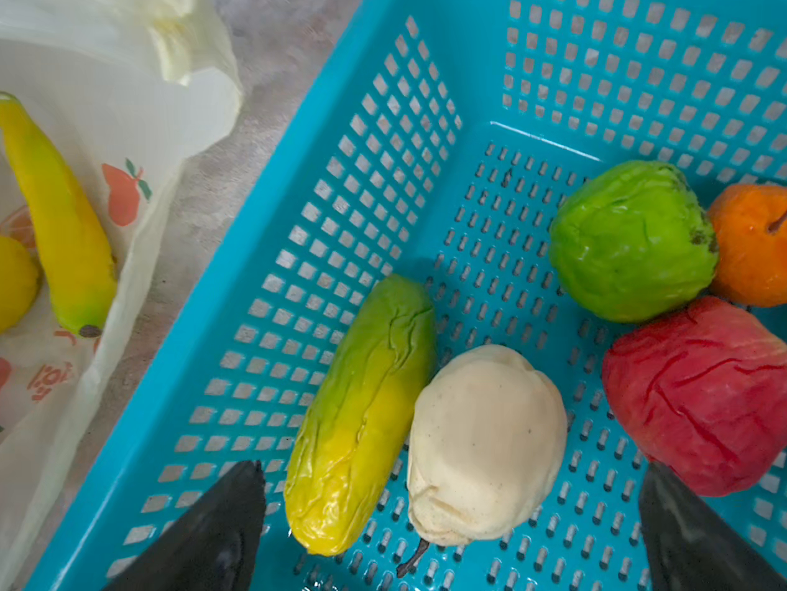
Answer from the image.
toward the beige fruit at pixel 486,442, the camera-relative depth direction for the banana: closer
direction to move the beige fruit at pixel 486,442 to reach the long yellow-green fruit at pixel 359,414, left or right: left
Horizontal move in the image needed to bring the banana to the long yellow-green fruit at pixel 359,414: right.
